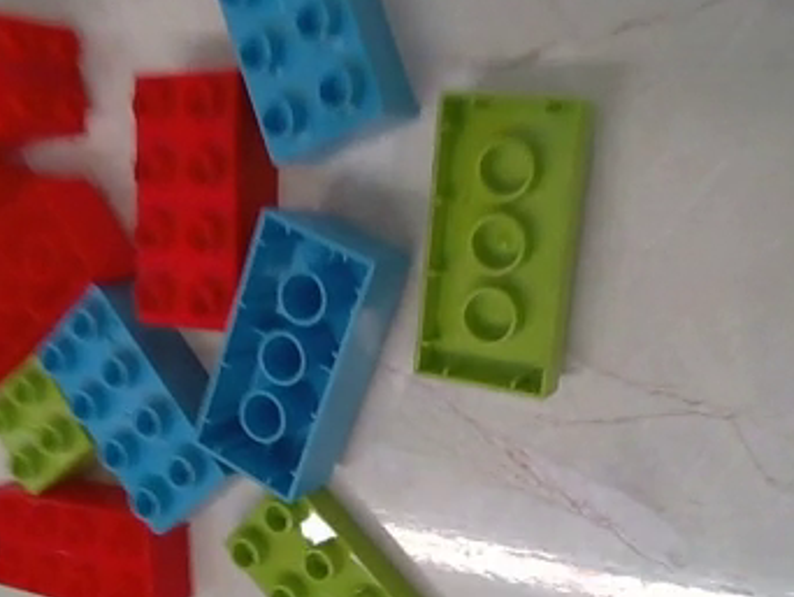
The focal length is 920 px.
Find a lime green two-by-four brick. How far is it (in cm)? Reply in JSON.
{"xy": [511, 154], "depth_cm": 19.6}
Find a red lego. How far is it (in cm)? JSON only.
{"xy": [203, 168], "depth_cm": 22.2}
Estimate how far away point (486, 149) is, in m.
0.196
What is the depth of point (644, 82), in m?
0.191
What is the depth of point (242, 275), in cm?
22.4
